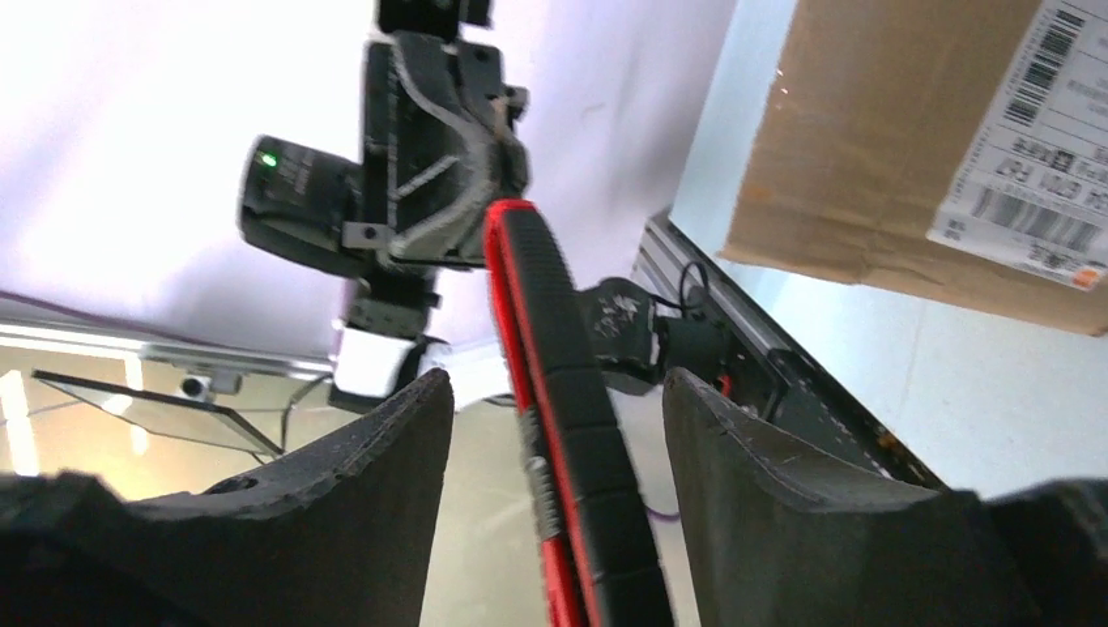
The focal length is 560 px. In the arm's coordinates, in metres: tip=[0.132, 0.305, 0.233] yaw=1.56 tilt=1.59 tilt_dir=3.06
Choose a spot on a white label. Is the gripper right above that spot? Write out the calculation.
White label: at (1021, 216)
Where the gripper would land: (556, 381)
Error right in the picture ≈ 0.044 m
Error up in the picture ≈ 0.067 m
Picture right, in the arm's axes = (cos(yaw), sin(yaw)) = (cos(1.56), sin(1.56)) = (0.011, 1.000)
Picture up, in the arm's axes = (-sin(yaw), cos(yaw)) = (-1.000, 0.011)
Move = error right × picture right + error up × picture up = 0.044 × (0.011, 1.000) + 0.067 × (-1.000, 0.011) = (-0.067, 0.045) m
Goal = tip + move = (0.132, 0.305) + (-0.067, 0.045) = (0.065, 0.350) m
Length of the move = √((-0.067)² + 0.045²) = 0.081 m
Lined up (within 0.02 m)? 0.081 ≥ 0.02, so no
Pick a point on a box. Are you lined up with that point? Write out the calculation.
Box: at (933, 140)
Where the gripper would land: (556, 381)
Error right in the picture ≈ 0.057 m
Error up in the picture ≈ 0.077 m
Picture right, in the arm's axes = (cos(yaw), sin(yaw)) = (cos(1.56), sin(1.56)) = (0.011, 1.000)
Picture up, in the arm's axes = (-sin(yaw), cos(yaw)) = (-1.000, 0.011)
Move = error right × picture right + error up × picture up = 0.057 × (0.011, 1.000) + 0.077 × (-1.000, 0.011) = (-0.076, 0.058) m
Goal = tip + move = (0.132, 0.305) + (-0.076, 0.058) = (0.056, 0.363) m
Length of the move = √((-0.076)² + 0.058²) = 0.096 m
Lined up (within 0.02 m)? 0.096 ≥ 0.02, so no
